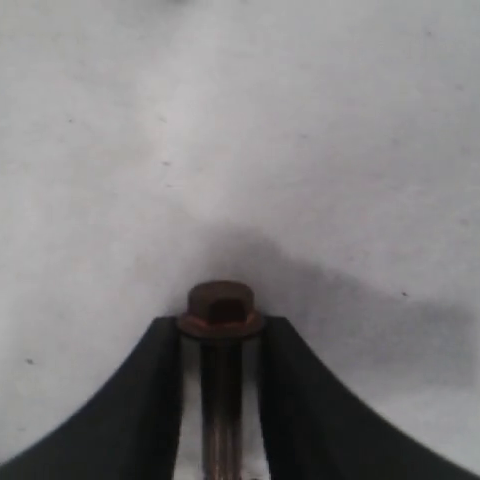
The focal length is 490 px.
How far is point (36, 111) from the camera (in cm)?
12.7
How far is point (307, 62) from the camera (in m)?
0.125
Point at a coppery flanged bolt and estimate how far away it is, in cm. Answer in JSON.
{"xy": [220, 319], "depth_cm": 10.9}
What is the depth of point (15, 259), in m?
0.130
